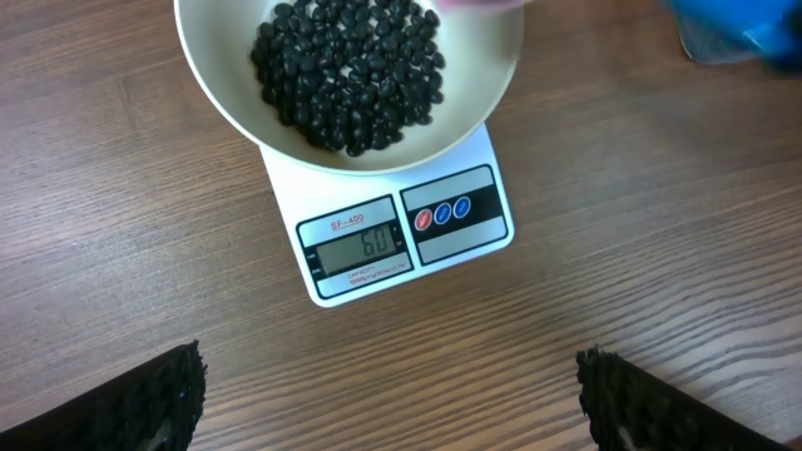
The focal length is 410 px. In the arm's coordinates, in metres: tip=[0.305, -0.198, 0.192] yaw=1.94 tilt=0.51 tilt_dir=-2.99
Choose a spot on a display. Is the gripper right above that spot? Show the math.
Display: at (364, 246)
Where the gripper would land: (369, 285)
Error right in the image ≈ -0.005 m
Error up in the image ≈ 0.027 m
Image right, in the arm's axes = (cos(yaw), sin(yaw)) = (cos(1.94), sin(1.94)) = (-0.361, 0.933)
Image up, in the arm's axes = (-sin(yaw), cos(yaw)) = (-0.933, -0.361)
Move = error right × image right + error up × image up = -0.005 × (-0.361, 0.933) + 0.027 × (-0.933, -0.361) = (-0.023, -0.014) m
Goal = tip + move = (0.305, -0.198) + (-0.023, -0.014) = (0.282, -0.212) m
Distance to move = √((-0.023)² + (-0.014)²) = 0.027 m
Lined up (within 0.02 m)? 0.027 ≥ 0.02, so no
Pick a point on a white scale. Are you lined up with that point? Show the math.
White scale: at (404, 238)
Where the gripper would land: (369, 285)
Error right in the image ≈ 0.023 m
Error up in the image ≈ 0.032 m
Image right, in the arm's axes = (cos(yaw), sin(yaw)) = (cos(1.94), sin(1.94)) = (-0.361, 0.933)
Image up, in the arm's axes = (-sin(yaw), cos(yaw)) = (-0.933, -0.361)
Move = error right × image right + error up × image up = 0.023 × (-0.361, 0.933) + 0.032 × (-0.933, -0.361) = (-0.038, 0.010) m
Goal = tip + move = (0.305, -0.198) + (-0.038, 0.010) = (0.267, -0.188) m
Distance to move = √((-0.038)² + 0.010²) = 0.039 m
Lined up (within 0.02 m)? 0.039 ≥ 0.02, so no
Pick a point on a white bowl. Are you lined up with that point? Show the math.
White bowl: at (483, 87)
Where the gripper would land: (369, 285)
Error right in the image ≈ 0.058 m
Error up in the image ≈ 0.116 m
Image right, in the arm's axes = (cos(yaw), sin(yaw)) = (cos(1.94), sin(1.94)) = (-0.361, 0.933)
Image up, in the arm's axes = (-sin(yaw), cos(yaw)) = (-0.933, -0.361)
Move = error right × image right + error up × image up = 0.058 × (-0.361, 0.933) + 0.116 × (-0.933, -0.361) = (-0.129, 0.012) m
Goal = tip + move = (0.305, -0.198) + (-0.129, 0.012) = (0.176, -0.186) m
Distance to move = √((-0.129)² + 0.012²) = 0.130 m
Lined up (within 0.02 m)? 0.130 ≥ 0.02, so no
